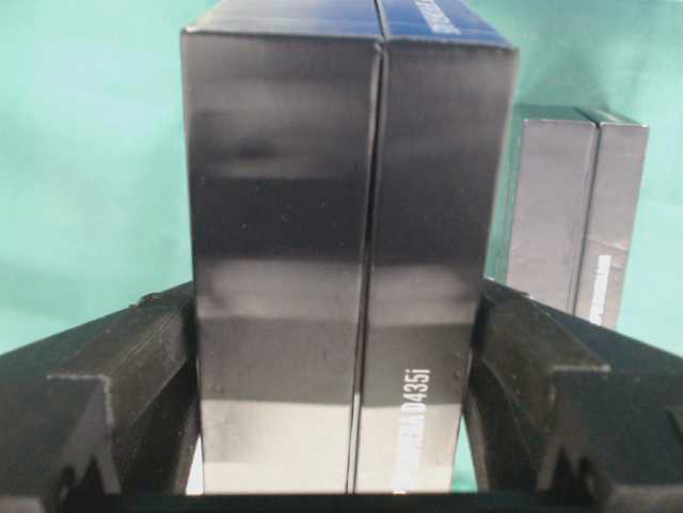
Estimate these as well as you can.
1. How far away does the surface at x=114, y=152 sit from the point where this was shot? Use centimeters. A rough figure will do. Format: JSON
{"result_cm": 39}
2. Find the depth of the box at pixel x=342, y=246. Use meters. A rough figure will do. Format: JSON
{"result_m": 0.11}
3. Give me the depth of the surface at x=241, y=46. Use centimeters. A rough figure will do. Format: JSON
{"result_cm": 10}
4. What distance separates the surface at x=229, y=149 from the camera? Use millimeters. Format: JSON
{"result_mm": 102}
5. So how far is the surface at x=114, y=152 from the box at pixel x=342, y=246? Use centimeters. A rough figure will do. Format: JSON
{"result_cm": 32}
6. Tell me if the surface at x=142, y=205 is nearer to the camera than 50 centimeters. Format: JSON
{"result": true}
